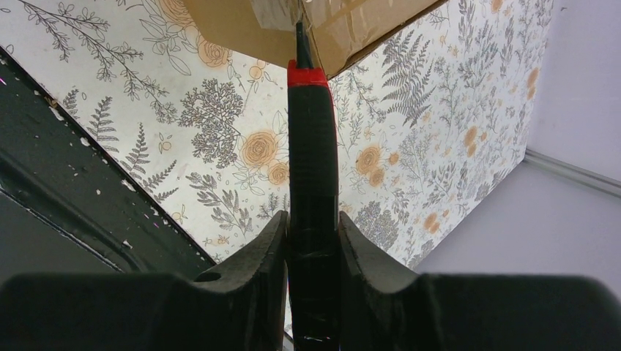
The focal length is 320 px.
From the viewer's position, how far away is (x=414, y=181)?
0.540m

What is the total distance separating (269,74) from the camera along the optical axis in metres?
0.298

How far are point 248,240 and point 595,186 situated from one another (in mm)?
796

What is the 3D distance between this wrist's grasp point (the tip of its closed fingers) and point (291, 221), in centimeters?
4.1

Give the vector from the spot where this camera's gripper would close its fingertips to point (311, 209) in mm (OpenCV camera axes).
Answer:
(0, -8, -42)

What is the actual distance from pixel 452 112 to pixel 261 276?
20.38 inches

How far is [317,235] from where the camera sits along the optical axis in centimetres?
10.8

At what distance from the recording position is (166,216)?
299 mm

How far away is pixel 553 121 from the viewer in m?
0.717

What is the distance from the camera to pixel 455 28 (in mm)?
427

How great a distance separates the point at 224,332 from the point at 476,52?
549 millimetres

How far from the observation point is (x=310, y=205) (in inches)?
4.21

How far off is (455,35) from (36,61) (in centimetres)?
45.8

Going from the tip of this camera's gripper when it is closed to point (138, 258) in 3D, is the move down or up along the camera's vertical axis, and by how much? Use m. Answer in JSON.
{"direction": "down", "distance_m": 0.058}

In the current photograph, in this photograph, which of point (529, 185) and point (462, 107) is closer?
point (462, 107)

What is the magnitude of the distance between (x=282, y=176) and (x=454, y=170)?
0.396 metres

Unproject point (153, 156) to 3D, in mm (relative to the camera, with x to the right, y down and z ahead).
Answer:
(-136, -19, 269)

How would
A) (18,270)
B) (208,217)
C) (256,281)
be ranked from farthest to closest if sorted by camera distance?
1. (208,217)
2. (18,270)
3. (256,281)

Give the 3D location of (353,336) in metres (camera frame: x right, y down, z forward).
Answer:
(0.010, 0.039, 0.078)

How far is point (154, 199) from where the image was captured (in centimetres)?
28.6

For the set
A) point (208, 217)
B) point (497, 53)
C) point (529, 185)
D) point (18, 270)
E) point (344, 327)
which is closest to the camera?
point (344, 327)

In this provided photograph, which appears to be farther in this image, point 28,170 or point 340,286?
point 28,170

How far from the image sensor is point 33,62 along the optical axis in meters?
0.199

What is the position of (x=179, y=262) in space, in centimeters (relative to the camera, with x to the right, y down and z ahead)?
(-14.0, 8.8, 33.0)

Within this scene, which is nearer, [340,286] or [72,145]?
[340,286]

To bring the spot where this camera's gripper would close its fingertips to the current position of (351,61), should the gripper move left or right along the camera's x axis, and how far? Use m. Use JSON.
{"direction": "right", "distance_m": 0.018}

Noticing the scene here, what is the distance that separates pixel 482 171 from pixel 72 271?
724 millimetres
